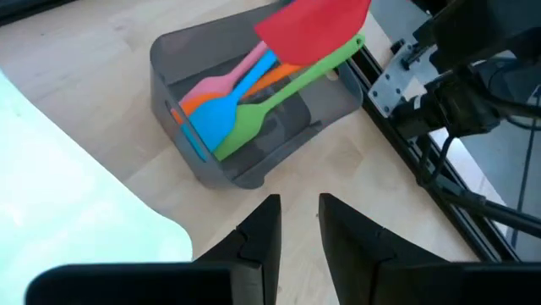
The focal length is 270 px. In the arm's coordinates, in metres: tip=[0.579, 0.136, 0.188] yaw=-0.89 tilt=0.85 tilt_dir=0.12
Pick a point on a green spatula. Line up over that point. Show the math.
Green spatula: pixel (250, 113)
Going straight down, the gripper lands at: (183, 231)
Offset right in the picture ≈ 0.043 m
Offset up in the picture ≈ 0.114 m
Picture right, in the arm's axes = (cos(yaw), sin(yaw)) = (cos(-0.89), sin(-0.89)) = (0.629, -0.777)
Picture up, in the arm's axes = (-sin(yaw), cos(yaw)) = (0.777, 0.629)
Move = offset right × picture right + offset up × picture up = 0.043 × (0.629, -0.777) + 0.114 × (0.777, 0.629) = (0.116, 0.038) m
Goal = tip + move = (0.579, 0.136) + (0.116, 0.038) = (0.695, 0.174) m
Distance to move = √(0.116² + 0.038²) = 0.122 m
Lined up before moving (within 0.02 m)? 0.122 ≥ 0.02, so no
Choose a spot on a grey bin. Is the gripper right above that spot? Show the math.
Grey bin: pixel (198, 52)
Going straight down, the gripper lands at: (183, 231)
Offset right in the picture ≈ -0.019 m, ignoring height (the point only appears right of the landing spot because of the viewpoint)
Offset up in the picture ≈ 0.151 m
Picture right, in the arm's axes = (cos(yaw), sin(yaw)) = (cos(-0.89), sin(-0.89)) = (0.629, -0.777)
Picture up, in the arm's axes = (-sin(yaw), cos(yaw)) = (0.777, 0.629)
Move = offset right × picture right + offset up × picture up = -0.019 × (0.629, -0.777) + 0.151 × (0.777, 0.629) = (0.105, 0.110) m
Goal = tip + move = (0.579, 0.136) + (0.105, 0.110) = (0.684, 0.246) m
Distance to move = √(0.105² + 0.110²) = 0.152 m
Lined up (within 0.02 m)? 0.152 ≥ 0.02, so no
